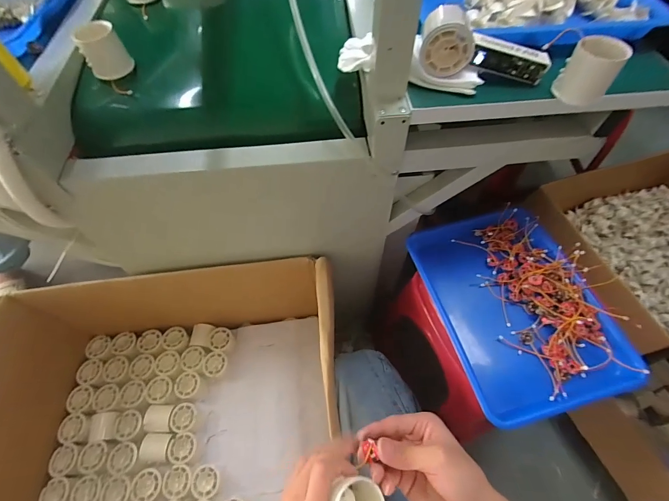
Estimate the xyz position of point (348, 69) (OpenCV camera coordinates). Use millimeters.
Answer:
(17, -235, 428)

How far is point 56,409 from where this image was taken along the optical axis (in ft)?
2.25

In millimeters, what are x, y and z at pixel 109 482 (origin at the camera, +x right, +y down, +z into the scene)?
(-437, 451, 640)

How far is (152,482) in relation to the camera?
640mm

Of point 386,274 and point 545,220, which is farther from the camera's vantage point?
point 386,274

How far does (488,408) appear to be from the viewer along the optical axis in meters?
0.46

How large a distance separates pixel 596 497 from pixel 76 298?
4.148ft

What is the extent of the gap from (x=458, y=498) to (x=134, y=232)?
0.56 metres

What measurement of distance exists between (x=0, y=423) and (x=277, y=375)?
496 millimetres

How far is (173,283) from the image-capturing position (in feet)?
2.55

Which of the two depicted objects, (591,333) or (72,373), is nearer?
(591,333)

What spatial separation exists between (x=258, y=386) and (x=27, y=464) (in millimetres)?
432

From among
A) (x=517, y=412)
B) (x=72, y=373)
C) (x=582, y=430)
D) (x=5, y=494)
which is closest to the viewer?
(x=517, y=412)

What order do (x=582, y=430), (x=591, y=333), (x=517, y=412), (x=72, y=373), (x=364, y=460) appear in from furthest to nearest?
(x=582, y=430), (x=72, y=373), (x=591, y=333), (x=517, y=412), (x=364, y=460)

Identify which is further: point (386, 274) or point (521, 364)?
point (386, 274)

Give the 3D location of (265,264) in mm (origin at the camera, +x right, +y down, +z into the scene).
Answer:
(-180, 37, 850)

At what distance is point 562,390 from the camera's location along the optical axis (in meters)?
0.48

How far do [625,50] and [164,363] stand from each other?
0.93 meters

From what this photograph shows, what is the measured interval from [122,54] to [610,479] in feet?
4.24

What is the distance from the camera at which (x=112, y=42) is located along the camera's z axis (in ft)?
1.48

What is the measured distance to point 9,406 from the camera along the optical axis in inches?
23.28

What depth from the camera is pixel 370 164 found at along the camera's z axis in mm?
444

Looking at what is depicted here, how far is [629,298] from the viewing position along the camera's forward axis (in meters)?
0.65
